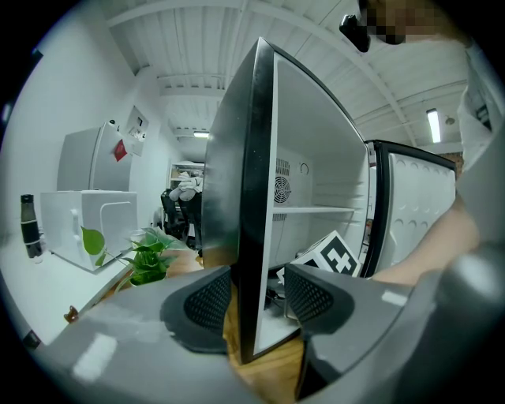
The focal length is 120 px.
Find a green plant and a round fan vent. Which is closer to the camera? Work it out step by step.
Green plant: at (151, 259), depth: about 19.8 cm
Round fan vent: at (282, 189), depth: about 35.9 cm
Depths: 19.8 < 35.9
Closer to the camera: green plant
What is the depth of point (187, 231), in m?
1.45
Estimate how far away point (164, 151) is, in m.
2.33
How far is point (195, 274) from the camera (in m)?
0.07
